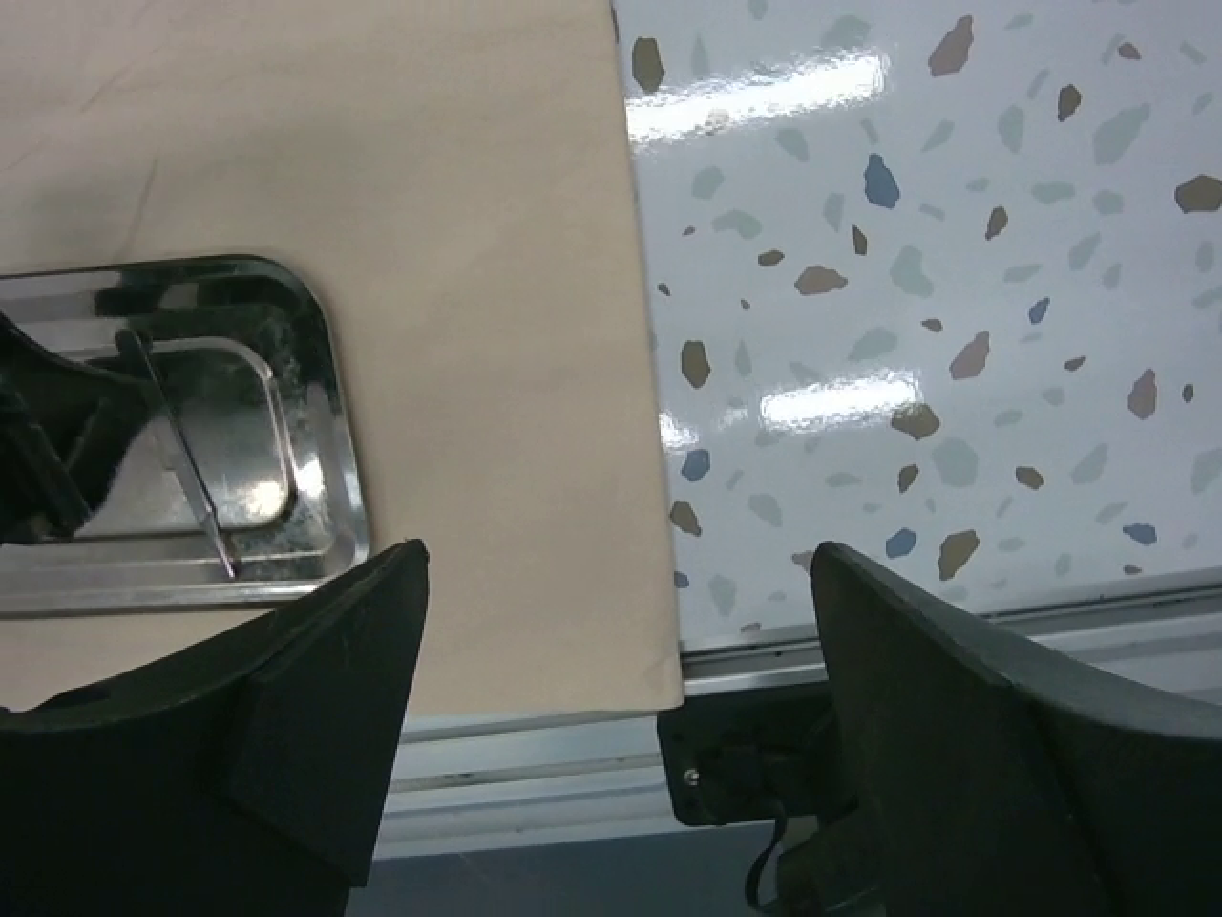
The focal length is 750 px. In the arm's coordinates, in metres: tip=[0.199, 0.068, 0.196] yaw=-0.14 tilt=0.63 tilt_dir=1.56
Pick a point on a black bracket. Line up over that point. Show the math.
Black bracket: at (766, 774)
Where the gripper would land: (662, 406)
Offset right in the image ≈ 0.054 m
Offset up in the image ≈ -0.183 m
Image right, in the arm's axes = (cos(yaw), sin(yaw)) = (cos(-0.14), sin(-0.14)) = (0.990, -0.140)
Image up, in the arm's axes = (-sin(yaw), cos(yaw)) = (0.140, 0.990)
Move = offset right × image right + offset up × image up = 0.054 × (0.990, -0.140) + (-0.183) × (0.140, 0.990) = (0.028, -0.189) m
Goal = tip + move = (0.199, 0.068) + (0.028, -0.189) = (0.227, -0.121) m
Length of the move = √(0.028² + (-0.189)²) = 0.191 m
Lined up to begin with (within 0.02 m)? 0.191 ≥ 0.02, so no
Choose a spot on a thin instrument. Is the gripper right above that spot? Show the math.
Thin instrument: at (191, 488)
Where the gripper would land: (662, 406)
Offset right in the image ≈ -0.223 m
Offset up in the image ≈ -0.042 m
Image right, in the arm's axes = (cos(yaw), sin(yaw)) = (cos(-0.14), sin(-0.14)) = (0.990, -0.140)
Image up, in the arm's axes = (-sin(yaw), cos(yaw)) = (0.140, 0.990)
Move = offset right × image right + offset up × image up = -0.223 × (0.990, -0.140) + (-0.042) × (0.140, 0.990) = (-0.227, -0.010) m
Goal = tip + move = (0.199, 0.068) + (-0.227, -0.010) = (-0.028, 0.058) m
Length of the move = √((-0.227)² + (-0.010)²) = 0.227 m
Lined up (within 0.02 m)? 0.227 ≥ 0.02, so no
